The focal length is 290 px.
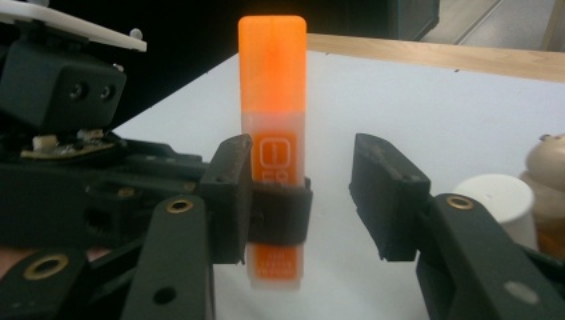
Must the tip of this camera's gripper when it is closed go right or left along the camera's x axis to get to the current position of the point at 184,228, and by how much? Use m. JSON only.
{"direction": "left", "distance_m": 0.030}

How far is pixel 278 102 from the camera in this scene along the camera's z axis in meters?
0.111

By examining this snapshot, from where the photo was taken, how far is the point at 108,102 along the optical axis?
0.150m

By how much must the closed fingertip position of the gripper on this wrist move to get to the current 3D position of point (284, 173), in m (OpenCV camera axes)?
(-0.008, -0.001, 0.005)

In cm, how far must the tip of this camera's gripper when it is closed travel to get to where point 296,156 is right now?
0.9

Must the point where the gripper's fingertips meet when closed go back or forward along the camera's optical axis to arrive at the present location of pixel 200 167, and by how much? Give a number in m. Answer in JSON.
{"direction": "forward", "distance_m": 0.034}

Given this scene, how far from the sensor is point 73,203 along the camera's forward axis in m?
0.094

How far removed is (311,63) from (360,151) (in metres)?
0.399

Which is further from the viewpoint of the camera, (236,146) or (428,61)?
(428,61)

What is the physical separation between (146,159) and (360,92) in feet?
0.942

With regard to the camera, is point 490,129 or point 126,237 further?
point 490,129

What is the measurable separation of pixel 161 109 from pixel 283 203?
0.440 metres

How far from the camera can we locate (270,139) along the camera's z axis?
4.51 inches

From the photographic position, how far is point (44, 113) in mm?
115

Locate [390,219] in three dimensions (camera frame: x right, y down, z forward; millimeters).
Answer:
(30, 17, 81)

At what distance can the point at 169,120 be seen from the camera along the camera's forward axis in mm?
449

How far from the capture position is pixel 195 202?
0.234 feet

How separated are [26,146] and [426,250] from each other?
15.0 centimetres

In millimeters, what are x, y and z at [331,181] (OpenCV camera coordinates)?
(47, 21, 268)

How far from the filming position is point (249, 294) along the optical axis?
21.0 centimetres

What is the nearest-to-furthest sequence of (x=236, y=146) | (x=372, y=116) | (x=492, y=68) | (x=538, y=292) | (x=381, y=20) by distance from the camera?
(x=538, y=292), (x=236, y=146), (x=372, y=116), (x=492, y=68), (x=381, y=20)

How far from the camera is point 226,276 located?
0.739 feet

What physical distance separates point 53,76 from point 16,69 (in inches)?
0.46

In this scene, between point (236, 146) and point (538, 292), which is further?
point (236, 146)

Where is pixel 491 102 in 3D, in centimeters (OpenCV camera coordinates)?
(21.0, -5.8, 28.8)

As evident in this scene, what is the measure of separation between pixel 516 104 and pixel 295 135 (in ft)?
0.905

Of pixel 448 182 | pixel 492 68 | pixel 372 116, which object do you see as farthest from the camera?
pixel 492 68
